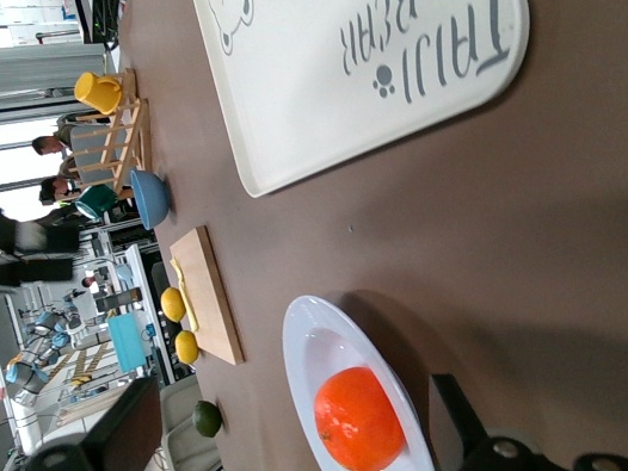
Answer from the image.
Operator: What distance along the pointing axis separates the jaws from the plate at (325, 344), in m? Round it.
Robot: The plate at (325, 344): 0.24m.
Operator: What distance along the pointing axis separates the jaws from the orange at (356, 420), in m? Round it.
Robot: The orange at (356, 420): 0.15m.
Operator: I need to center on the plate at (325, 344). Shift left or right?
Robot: Right, I think.
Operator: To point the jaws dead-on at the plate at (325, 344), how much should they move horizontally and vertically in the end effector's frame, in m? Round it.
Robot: The gripper should go 0.01m right and 0.08m down.
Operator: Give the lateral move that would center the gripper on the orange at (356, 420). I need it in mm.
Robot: Around 33mm right.
